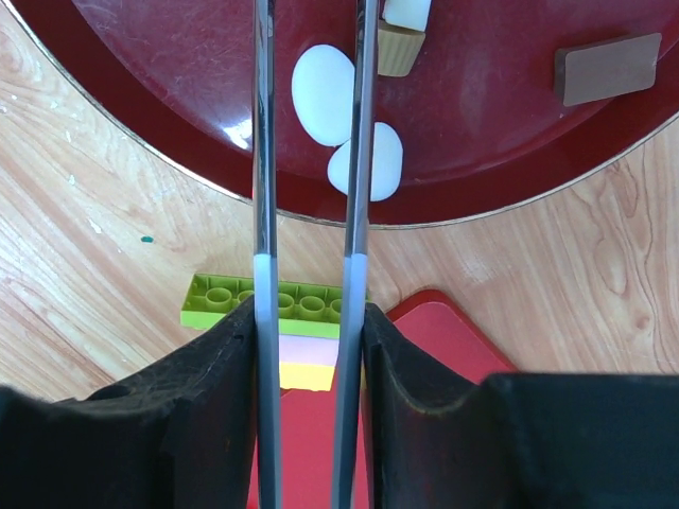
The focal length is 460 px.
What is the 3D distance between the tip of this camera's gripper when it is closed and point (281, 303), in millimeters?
90

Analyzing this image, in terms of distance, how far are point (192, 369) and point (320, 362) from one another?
15.5 cm

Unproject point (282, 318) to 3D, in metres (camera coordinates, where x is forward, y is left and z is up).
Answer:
(0.226, 0.028, -0.032)

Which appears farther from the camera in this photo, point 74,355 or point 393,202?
point 74,355

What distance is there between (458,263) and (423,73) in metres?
0.104

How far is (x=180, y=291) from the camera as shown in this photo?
24.8 cm

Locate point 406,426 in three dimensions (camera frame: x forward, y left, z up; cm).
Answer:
(6.2, -0.9, -2.3)

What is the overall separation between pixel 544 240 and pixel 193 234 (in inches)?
7.25

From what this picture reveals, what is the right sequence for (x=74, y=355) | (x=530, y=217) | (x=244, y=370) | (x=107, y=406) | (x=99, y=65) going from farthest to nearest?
1. (x=74, y=355)
2. (x=530, y=217)
3. (x=99, y=65)
4. (x=244, y=370)
5. (x=107, y=406)

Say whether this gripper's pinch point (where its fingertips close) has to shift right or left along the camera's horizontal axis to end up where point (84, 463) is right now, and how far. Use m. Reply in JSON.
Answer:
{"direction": "left", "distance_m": 0.018}

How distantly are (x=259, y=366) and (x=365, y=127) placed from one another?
0.232ft

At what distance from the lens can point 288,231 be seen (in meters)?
0.232

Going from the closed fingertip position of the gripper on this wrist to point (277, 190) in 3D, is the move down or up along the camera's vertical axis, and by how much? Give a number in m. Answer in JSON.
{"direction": "up", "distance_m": 0.046}

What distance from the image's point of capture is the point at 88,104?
194 mm

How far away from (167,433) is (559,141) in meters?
0.206

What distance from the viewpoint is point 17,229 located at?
8.77 inches

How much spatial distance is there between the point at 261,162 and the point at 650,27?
0.178 metres

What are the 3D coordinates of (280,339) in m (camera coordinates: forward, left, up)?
(0.229, 0.030, -0.043)

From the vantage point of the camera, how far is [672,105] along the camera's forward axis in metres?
0.184

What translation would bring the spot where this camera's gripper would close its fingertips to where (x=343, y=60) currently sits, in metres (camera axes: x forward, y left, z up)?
(0.022, -0.011, 0.090)

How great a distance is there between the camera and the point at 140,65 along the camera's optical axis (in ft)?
0.597

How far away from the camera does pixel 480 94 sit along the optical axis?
0.649 ft

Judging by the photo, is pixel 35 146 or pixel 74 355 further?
pixel 74 355

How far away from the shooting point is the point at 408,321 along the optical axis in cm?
26.0

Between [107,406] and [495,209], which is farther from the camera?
[495,209]

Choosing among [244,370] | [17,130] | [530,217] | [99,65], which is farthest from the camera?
[530,217]

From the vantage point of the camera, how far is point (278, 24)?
0.177 meters
